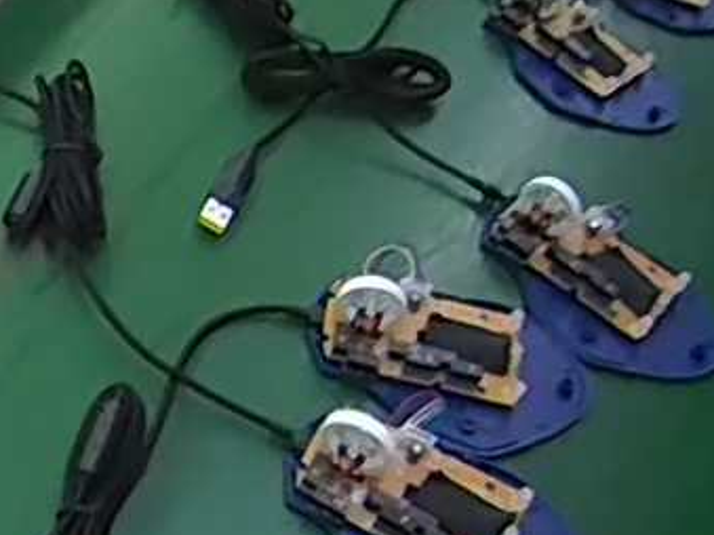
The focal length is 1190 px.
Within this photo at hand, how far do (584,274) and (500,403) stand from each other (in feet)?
0.24

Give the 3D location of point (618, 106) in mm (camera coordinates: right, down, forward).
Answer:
(130, -81, 610)

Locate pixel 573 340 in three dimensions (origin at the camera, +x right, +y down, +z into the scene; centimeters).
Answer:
(8.8, 3.0, 49.7)

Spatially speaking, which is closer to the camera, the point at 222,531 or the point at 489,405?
the point at 222,531

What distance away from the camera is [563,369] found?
48.7 cm

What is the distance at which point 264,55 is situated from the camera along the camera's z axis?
0.57m

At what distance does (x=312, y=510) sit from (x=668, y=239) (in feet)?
0.75

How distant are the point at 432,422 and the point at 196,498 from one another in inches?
3.63

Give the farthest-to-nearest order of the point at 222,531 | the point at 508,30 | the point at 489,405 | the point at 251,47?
the point at 508,30 > the point at 251,47 > the point at 489,405 > the point at 222,531

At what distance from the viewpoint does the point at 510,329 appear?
1.592 ft

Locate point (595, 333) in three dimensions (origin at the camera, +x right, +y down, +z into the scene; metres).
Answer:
(0.097, 0.027, 0.499)

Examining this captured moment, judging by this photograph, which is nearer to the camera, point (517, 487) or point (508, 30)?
point (517, 487)

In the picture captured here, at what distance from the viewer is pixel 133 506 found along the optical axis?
0.41 metres

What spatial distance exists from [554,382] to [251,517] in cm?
13.8

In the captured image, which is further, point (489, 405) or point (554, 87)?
point (554, 87)

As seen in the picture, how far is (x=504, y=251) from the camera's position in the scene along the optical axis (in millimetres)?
523

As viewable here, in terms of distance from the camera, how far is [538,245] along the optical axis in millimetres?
520

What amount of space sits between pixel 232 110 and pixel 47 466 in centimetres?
21.6

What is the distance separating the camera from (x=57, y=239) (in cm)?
47.5

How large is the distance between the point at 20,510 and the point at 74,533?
2.3 cm

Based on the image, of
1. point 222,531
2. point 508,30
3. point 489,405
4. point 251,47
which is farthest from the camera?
point 508,30

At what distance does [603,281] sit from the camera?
1.651 feet

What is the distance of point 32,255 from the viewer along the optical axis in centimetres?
47.5
